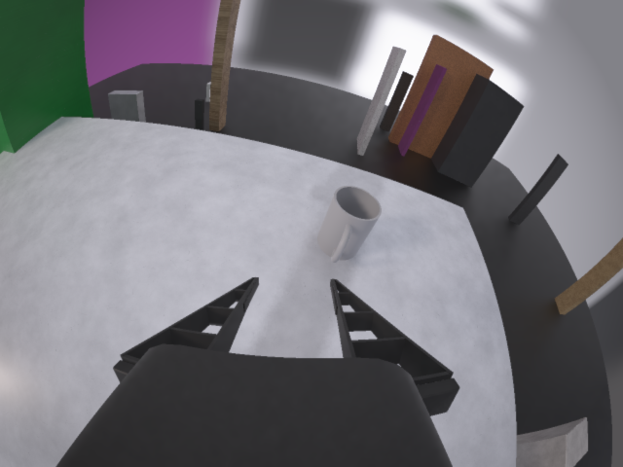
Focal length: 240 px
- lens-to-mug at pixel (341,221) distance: 32.2 cm
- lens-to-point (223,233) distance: 35.4 cm
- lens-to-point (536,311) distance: 147.7 cm
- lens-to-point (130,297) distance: 24.9 cm
